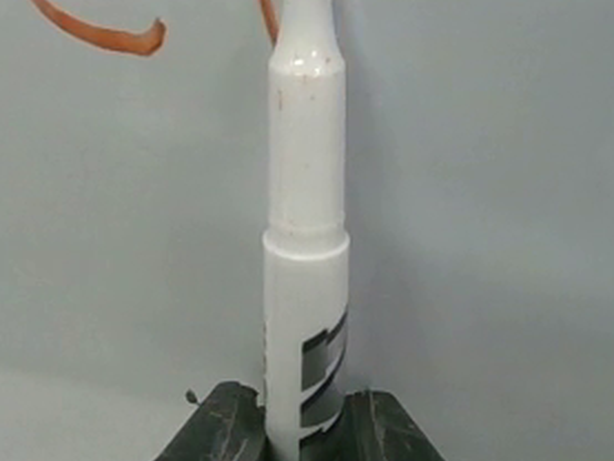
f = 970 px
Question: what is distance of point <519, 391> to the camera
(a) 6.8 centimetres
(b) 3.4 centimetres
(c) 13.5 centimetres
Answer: c

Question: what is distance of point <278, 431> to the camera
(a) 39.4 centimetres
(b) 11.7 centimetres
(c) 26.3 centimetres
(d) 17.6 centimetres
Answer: b

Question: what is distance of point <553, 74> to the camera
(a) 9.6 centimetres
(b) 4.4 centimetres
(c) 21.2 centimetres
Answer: a

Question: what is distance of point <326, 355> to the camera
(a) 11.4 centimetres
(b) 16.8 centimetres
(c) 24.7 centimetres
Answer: a

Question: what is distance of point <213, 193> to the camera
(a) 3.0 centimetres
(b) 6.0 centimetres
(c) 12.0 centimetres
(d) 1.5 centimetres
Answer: c

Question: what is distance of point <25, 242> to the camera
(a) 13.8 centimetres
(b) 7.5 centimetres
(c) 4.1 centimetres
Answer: a

